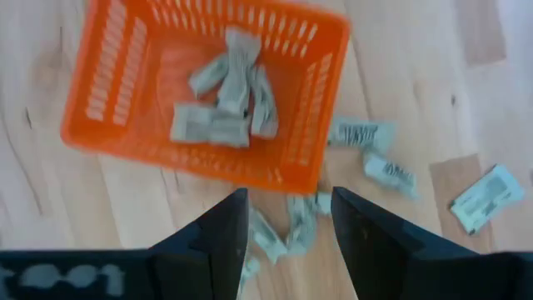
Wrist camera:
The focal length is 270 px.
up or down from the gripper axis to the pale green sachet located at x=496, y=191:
down
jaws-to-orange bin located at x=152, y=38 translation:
left by 4.0 inches, then up by 2.7 inches, then forward by 5.1 inches
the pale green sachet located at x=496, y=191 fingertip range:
8.8 inches
